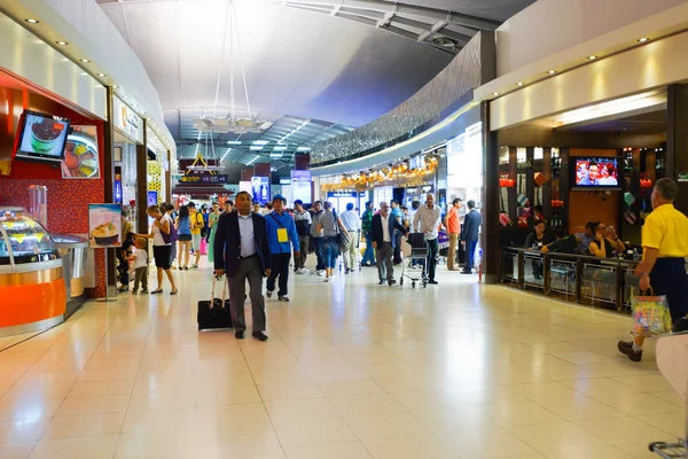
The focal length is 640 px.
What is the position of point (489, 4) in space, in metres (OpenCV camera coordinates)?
(3.48, -5.41, 15.34)

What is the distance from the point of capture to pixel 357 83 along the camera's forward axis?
23859 mm

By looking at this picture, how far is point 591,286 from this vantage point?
8594mm

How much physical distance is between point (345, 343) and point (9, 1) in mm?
4604

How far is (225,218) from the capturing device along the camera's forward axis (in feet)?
21.5

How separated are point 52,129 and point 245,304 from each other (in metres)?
3.48

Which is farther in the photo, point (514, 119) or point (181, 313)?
point (514, 119)

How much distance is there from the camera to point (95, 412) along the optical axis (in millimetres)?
4191

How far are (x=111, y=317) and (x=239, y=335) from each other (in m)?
2.38

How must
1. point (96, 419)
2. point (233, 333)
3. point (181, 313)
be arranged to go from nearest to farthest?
point (96, 419) → point (233, 333) → point (181, 313)

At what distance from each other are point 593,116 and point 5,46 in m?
8.53

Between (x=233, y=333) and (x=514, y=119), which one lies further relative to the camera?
(x=514, y=119)

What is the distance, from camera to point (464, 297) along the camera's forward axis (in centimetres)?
959

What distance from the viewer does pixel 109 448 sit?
139 inches

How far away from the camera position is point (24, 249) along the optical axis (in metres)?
6.95

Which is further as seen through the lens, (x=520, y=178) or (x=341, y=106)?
(x=341, y=106)

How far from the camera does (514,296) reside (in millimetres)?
9727

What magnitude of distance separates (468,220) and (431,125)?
319cm

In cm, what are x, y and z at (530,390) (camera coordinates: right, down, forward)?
(135, 117, 464)

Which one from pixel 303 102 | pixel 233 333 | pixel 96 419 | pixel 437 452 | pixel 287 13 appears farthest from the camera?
pixel 303 102

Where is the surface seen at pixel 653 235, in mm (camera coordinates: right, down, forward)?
(2470, 50, 5109)

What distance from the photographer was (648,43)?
24.0ft

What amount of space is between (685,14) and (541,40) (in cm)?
327
